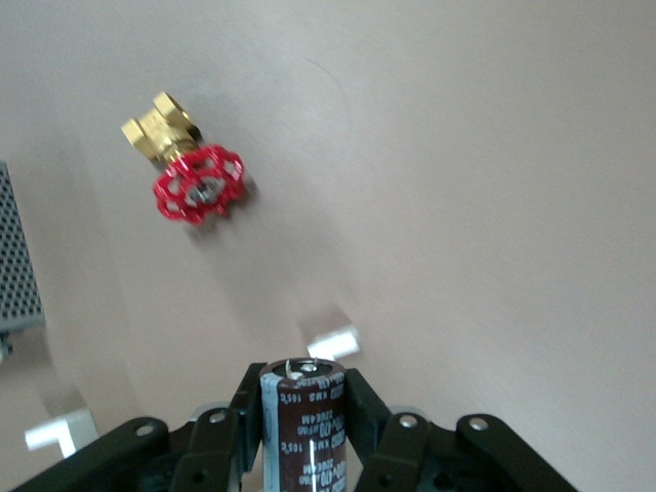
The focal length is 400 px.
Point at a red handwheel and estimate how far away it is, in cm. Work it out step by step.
Position in the image: (199, 183)
Edge pixels: (157, 199), (242, 172)
Apparent size = √((242 - 157)² + (199 - 172)²) = 89 px
True size ≈ 4.6 cm
Distance from the camera = focal length · true size / apparent size = 400 · 4.6 / 89 = 20.7 cm
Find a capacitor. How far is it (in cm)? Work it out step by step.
Position in the image: (303, 400)
Edge pixels: (264, 426), (343, 424)
Apparent size = √((343 - 264)² + (426 - 424)²) = 79 px
True size ≈ 2.6 cm
Distance from the camera = focal length · true size / apparent size = 400 · 2.6 / 79 = 13.2 cm
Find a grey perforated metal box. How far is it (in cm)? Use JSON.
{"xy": [22, 310], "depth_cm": 23.7}
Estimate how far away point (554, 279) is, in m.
0.228
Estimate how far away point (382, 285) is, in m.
0.235
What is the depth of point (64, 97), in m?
0.251
